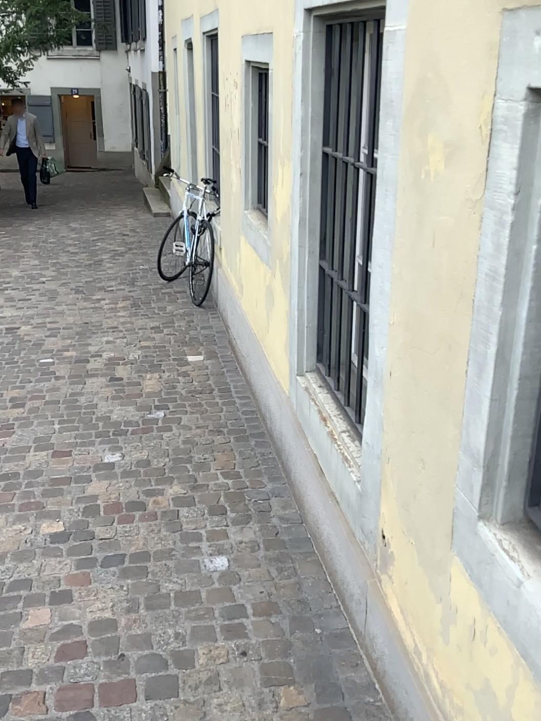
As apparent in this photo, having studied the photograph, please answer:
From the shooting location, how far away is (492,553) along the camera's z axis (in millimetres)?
1507

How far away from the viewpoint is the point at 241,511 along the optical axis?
319 cm

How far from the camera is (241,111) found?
469 cm

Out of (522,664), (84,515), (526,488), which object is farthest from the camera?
(84,515)

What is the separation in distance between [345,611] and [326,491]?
44 cm

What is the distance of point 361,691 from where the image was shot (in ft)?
7.20

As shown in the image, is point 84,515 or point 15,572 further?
point 84,515

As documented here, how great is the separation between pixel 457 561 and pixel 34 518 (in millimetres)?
2027

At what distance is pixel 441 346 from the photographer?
1715mm

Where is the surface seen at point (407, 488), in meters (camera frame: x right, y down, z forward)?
(0.32, 0.30, 1.91)

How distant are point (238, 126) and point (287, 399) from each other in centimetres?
211

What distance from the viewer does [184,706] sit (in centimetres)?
214

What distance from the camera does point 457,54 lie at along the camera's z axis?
1535mm

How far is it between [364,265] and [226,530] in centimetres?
131

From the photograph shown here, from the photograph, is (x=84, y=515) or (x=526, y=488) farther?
(x=84, y=515)

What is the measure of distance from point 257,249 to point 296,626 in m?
2.31

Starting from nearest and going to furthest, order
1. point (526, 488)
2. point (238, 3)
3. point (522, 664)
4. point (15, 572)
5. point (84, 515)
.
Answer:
point (522, 664), point (526, 488), point (15, 572), point (84, 515), point (238, 3)

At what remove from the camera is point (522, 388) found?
147cm

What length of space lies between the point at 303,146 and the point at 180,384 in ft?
6.55

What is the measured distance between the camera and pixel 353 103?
240 centimetres

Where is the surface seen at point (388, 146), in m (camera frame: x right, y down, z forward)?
(0.28, -0.51, 1.92)

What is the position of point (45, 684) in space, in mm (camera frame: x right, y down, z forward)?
(-625, 901, 2237)

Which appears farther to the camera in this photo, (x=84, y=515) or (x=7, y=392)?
(x=7, y=392)
